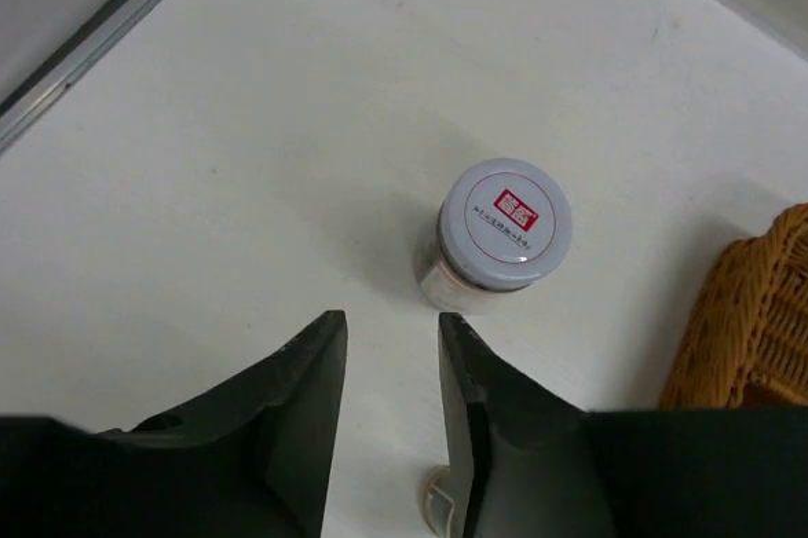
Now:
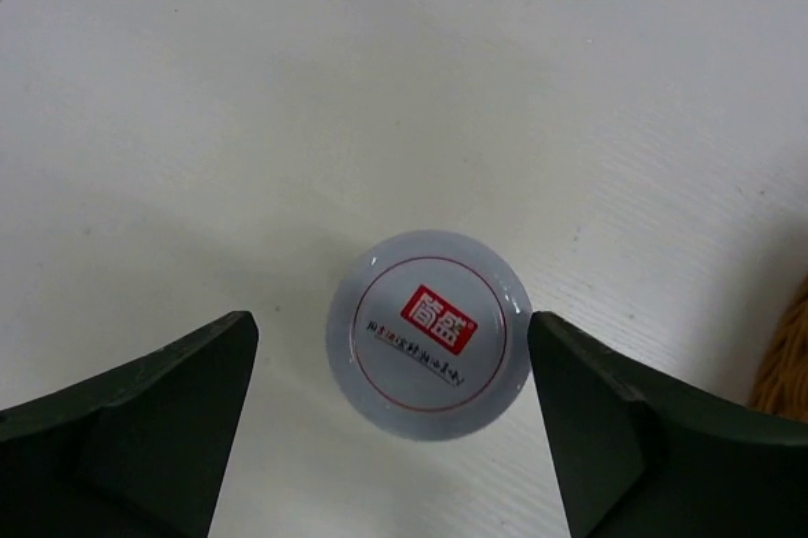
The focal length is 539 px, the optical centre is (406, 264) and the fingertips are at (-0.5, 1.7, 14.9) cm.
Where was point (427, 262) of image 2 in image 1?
[510, 176]
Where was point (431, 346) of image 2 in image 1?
[511, 224]
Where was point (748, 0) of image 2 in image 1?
[681, 75]
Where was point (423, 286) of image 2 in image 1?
[507, 190]
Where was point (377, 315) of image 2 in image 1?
[479, 203]
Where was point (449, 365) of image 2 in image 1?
[522, 237]
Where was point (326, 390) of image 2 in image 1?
[392, 302]
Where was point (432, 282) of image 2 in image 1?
[512, 188]
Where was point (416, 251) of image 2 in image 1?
[503, 169]
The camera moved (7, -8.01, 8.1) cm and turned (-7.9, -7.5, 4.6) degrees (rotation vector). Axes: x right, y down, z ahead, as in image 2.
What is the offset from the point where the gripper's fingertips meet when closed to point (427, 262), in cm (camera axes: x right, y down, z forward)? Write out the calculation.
In image 1: (510, 176)
Lens distortion: small
Without the rotation = (510, 176) rotated by (7.9, 7.5, -4.6) degrees = (579, 81)
Shift in y = 81 - 262 = -181 px
Pixels from centre = 81 - 264 = -183 px
Depth = (focal length · move down - pixels from centre · move ahead) / shift = (539 · (-8.01) - (-183) · 8.1) / (-181) = (-4317.39 - (-1482.3)) / (-181) = -2835.09 / (-181) = 15.7 cm
Right of the camera = (x - centre x) · depth / focal length = (427 - 406) · 15.7 / 539 = 0.6 cm
Down from the camera = (y - centre y) · depth / focal length = (262 - 264) · 15.7 / 539 = -0.1 cm
Offset = (right, down, depth) - fingertips = (0.6, -0.1, 15.7) - (-0.5, 1.7, 14.9) = (1.1, -1.8, 0.8) cm
If I closed now, would that point be between the fingertips? no
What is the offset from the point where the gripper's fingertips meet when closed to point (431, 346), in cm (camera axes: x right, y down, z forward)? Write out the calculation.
In image 1: (511, 224)
Lens distortion: small
Without the rotation = (511, 224) rotated by (7.9, 7.5, -4.6) degrees = (583, 133)
Shift in y = 133 - 346 = -213 px
Pixels from centre = 133 - 264 = -131 px
Depth = (focal length · move down - pixels from centre · move ahead) / shift = (539 · (-8.01) - (-131) · 8.1) / (-213) = (-4317.39 - (-1061.1)) / (-213) = -3256.29 / (-213) = 15.3 cm
Right of the camera = (x - centre x) · depth / focal length = (431 - 406) · 15.3 / 539 = 0.7 cm
Down from the camera = (y - centre y) · depth / focal length = (346 - 264) · 15.3 / 539 = 2.3 cm
Offset = (right, down, depth) - fingertips = (0.7, 2.3, 15.3) - (-0.5, 1.7, 14.9) = (1.2, 0.6, 0.4) cm
If I closed now, would that point be between the fingertips? yes
